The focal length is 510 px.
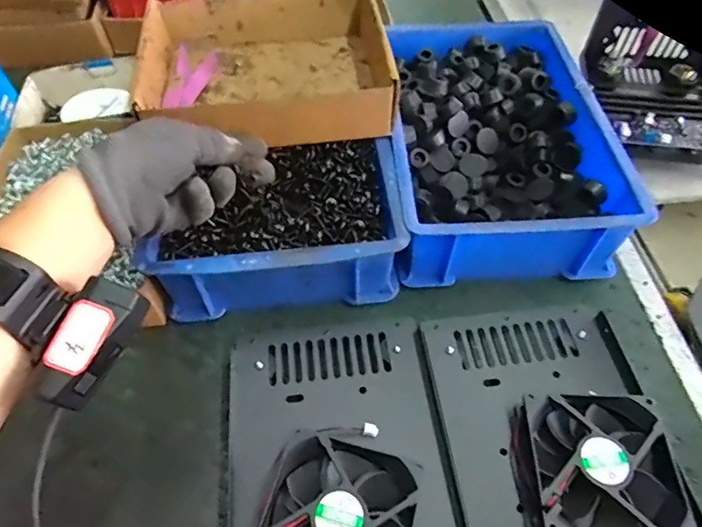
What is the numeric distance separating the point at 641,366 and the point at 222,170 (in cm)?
36.9

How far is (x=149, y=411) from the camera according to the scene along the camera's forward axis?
1.294 feet

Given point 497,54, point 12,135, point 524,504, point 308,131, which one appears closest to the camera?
point 524,504

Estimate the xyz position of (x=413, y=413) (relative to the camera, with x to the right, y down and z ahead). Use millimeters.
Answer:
(46, 110, 374)

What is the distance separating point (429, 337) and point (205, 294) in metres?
0.186

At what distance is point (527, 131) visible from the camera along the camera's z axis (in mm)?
522

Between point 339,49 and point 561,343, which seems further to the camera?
point 339,49

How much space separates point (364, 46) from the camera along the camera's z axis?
0.538 metres

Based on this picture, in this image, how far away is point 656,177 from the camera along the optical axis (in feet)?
1.807

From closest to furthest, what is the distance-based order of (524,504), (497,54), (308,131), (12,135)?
(524,504), (308,131), (12,135), (497,54)

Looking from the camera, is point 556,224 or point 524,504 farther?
point 556,224

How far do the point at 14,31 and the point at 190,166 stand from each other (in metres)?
0.484

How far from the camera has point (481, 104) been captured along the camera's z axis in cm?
51.1

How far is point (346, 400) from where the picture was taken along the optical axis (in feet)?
1.257

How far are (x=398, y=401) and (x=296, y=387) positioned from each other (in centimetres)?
7.8

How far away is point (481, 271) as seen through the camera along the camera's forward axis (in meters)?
0.452

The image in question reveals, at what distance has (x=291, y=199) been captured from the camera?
0.448 m

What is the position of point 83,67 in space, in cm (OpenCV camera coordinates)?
(-31.3, -22.9, 59.2)

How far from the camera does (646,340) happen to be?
430 mm

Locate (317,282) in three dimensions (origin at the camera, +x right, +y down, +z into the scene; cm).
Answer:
(-2.8, 1.6, 42.1)

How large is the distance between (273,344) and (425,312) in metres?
0.130

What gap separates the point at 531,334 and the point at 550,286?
62 millimetres

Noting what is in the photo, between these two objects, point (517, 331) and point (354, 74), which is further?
point (354, 74)
